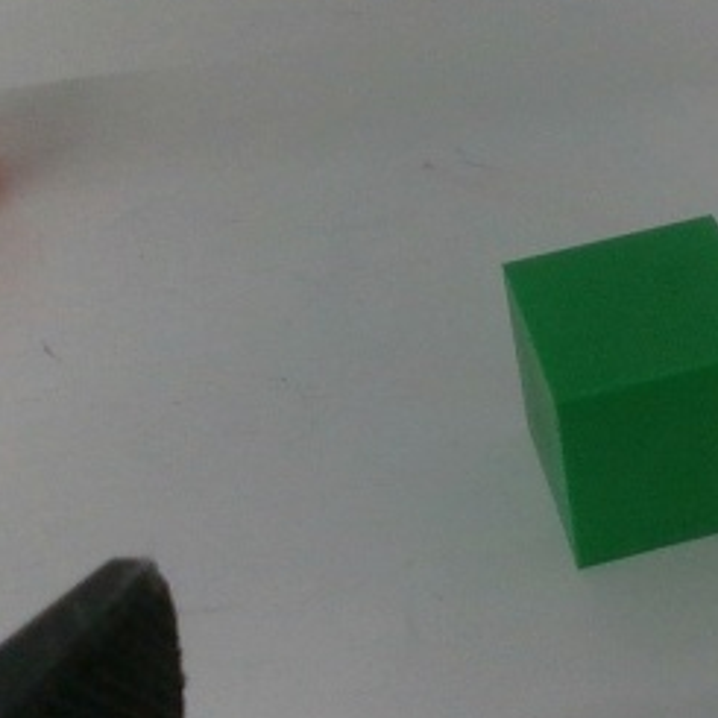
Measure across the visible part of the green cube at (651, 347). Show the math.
Physical span ≈ 6.8 cm
Endpoints: (625, 237), (697, 536)
Apparent span = √((697 - 625)² + (536 - 237)²) = 308 px
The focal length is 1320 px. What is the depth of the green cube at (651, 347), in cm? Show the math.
Distance from the camera = focal length · physical span / apparent span = 1320 · 6.8 / 308 = 29.1 cm
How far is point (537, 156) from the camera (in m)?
0.43
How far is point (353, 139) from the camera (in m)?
0.46
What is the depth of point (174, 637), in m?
0.12
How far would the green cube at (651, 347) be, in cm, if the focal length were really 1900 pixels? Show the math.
Distance from the camera = focal length · physical span / apparent span = 1900 · 6.8 / 308 = 41.9 cm
